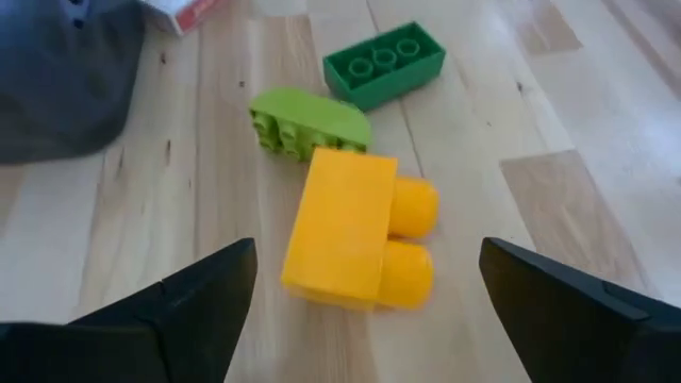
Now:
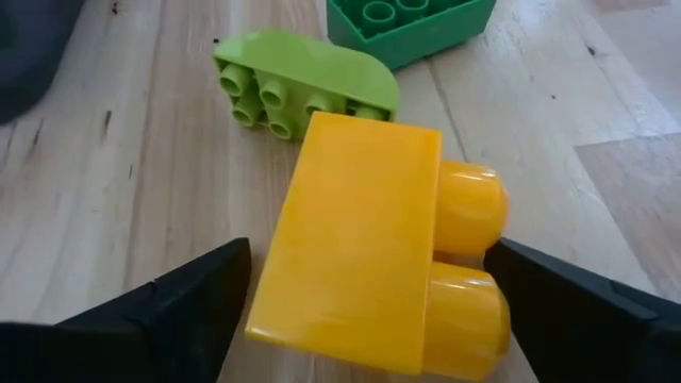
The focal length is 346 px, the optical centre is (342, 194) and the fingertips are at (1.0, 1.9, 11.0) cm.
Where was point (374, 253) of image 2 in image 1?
[352, 237]
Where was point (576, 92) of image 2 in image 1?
[504, 120]
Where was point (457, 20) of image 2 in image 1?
[416, 71]
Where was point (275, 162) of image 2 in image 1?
[289, 175]
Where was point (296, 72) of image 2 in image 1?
[303, 119]
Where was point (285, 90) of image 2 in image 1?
[296, 130]
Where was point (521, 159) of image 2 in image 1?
[461, 170]
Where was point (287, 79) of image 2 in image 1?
[297, 124]
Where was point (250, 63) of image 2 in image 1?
[272, 113]
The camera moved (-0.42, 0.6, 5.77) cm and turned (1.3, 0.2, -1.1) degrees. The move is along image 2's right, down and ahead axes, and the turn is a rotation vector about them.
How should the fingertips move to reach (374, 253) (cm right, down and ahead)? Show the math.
In image 1: (352, 237)
Lens distortion: small
With the camera's turn undone = (352, 237) rotated by (-1.3, -0.2, 1.1) degrees = (350, 245)
Disparity in x = 350 − 374 = -24 px
Pixels from centre = 350 − 342 = 8 px
Depth = (focal length × move right − pixels from centre × move ahead) / disparity = (346 × (-0.42) − 8 × 5.77) / (-24) = (-145.32 − 46.16) / (-24) = -191.48 / (-24) = 8.0 cm
Right of the camera = (x − centre x) × depth / focal length = (374 − 342) × 8.0 / 346 = 0.7 cm
Down from the camera = (y − centre y) × depth / focal length = (253 − 194) × 8.0 / 346 = 1.4 cm
From the fingertips = (right, down, depth) − fingertips = (0.7, 1.4, 8.0) − (1.0, 1.9, 11.0) = (-0.3, -0.5, -3.0) cm
Between the fingers? maybe
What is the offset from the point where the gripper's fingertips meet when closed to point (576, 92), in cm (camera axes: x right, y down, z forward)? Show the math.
In image 1: (504, 120)
Lens distortion: small
With the camera's turn undone = (504, 120) rotated by (-1.3, -0.2, 1.1) degrees = (503, 131)
Disparity in x = 503 − 576 = -73 px
Pixels from centre = 503 − 342 = 161 px
Depth = (focal length × move right − pixels from centre × move ahead) / disparity = (346 × (-0.42) − 161 × 5.77) / (-73) = (-145.32 − 928.97) / (-73) = -1074.29 / (-73) = 14.7 cm
Right of the camera ≈ 10.1 cm
Down from the camera ≈ -4.4 cm
From the fingertips = (right, down, depth) − fingertips = (10.1, -4.4, 14.7) − (1.0, 1.9, 11.0) = (9.1, -6.3, 3.7) cm
Between the fingers? no
